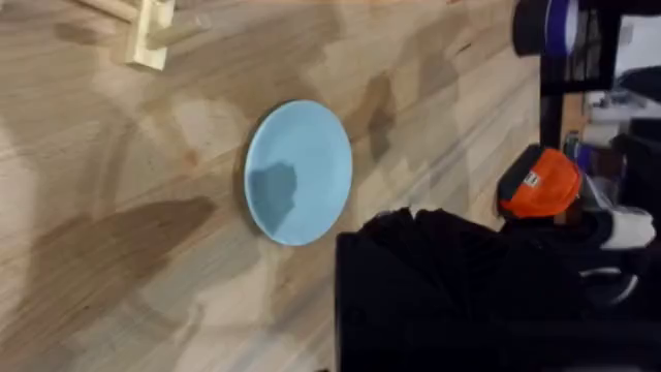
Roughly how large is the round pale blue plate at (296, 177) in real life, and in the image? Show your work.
Actual size ≈ 11.2 cm
Opposite edges: (297, 101), (297, 245)
Apparent size = 245 − 101 = 144 px
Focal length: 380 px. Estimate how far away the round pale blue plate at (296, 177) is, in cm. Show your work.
Depth = focal length × actual size / apparent size = 380 × 11.2 / 144 = 29.6 cm
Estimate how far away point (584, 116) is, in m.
2.06
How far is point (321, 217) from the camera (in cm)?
32.2
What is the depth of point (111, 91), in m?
0.20
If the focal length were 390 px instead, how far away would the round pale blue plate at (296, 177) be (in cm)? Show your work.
Depth = focal length × actual size / apparent size = 390 × 11.2 / 144 = 30.3 cm
